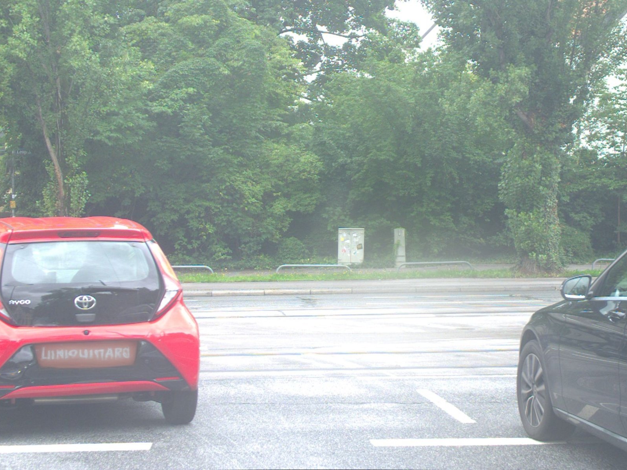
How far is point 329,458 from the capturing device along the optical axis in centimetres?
826

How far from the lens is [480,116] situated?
30.8 metres

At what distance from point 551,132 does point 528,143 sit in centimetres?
656

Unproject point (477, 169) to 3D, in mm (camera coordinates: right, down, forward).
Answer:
(4609, -1826, 37797)

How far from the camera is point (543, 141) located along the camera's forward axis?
103ft

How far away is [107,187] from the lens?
123 ft

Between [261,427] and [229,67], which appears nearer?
[261,427]

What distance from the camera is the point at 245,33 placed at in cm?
3896

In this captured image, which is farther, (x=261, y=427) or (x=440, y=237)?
(x=440, y=237)

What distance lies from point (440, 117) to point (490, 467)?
3019cm

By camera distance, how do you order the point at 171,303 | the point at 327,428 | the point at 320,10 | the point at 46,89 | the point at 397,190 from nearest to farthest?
the point at 171,303, the point at 327,428, the point at 46,89, the point at 397,190, the point at 320,10

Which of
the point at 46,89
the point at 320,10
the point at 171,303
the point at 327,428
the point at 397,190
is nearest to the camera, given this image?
the point at 171,303

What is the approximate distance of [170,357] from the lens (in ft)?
28.2

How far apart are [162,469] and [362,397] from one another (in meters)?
3.01

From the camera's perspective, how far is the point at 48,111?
3114 cm

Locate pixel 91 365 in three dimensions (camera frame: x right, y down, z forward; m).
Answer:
(-1.41, 0.82, 8.55)

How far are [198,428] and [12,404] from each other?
1.23 m

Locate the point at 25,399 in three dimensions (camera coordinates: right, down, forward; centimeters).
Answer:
(-183, 104, 855)

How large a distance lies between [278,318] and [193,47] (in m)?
21.1

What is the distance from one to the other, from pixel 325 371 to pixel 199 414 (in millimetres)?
3646

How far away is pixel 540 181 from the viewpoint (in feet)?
103

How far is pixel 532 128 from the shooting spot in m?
31.5

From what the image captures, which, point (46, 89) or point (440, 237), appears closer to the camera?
point (46, 89)
